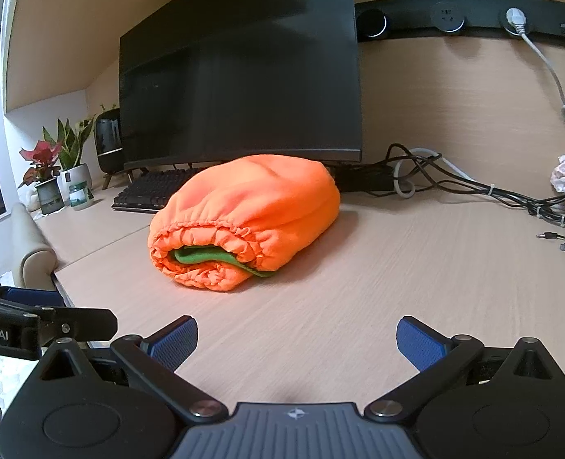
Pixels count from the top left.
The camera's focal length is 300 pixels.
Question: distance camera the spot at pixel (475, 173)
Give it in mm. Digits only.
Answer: 509

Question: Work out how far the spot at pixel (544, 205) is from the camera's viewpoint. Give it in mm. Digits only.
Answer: 407

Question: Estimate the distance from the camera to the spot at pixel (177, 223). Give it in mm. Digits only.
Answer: 363

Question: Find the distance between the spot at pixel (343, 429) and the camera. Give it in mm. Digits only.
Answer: 49

